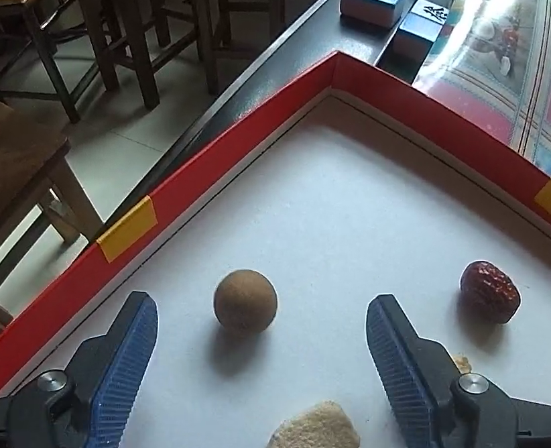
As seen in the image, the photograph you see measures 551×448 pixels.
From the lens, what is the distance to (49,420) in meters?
0.064

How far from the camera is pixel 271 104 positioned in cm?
17.1

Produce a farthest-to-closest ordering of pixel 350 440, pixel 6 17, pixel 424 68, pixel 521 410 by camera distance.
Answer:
pixel 6 17 > pixel 424 68 > pixel 350 440 > pixel 521 410

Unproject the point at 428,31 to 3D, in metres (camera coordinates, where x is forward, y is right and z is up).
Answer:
(0.243, 0.105, 0.128)

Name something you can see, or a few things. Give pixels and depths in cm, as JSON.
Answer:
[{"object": "pale chunk", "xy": [314, 442], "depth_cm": 11.0}, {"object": "red tray", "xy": [239, 160], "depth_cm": 17.4}]

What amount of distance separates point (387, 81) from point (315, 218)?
7.8 centimetres

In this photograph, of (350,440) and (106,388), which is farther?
(350,440)

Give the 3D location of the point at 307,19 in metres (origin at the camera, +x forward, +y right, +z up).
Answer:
(0.269, 0.024, 0.145)

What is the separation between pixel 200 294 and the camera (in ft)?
0.489

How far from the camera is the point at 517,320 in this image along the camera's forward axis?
151 millimetres

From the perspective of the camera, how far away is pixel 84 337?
0.448 ft

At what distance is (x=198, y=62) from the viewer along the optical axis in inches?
54.11

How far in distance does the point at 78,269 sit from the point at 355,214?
0.366 feet

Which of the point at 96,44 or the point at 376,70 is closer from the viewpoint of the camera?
the point at 376,70

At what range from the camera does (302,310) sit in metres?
0.149

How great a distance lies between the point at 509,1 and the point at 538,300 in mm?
229

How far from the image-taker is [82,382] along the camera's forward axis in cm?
7.6

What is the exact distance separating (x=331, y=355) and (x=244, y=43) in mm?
1441
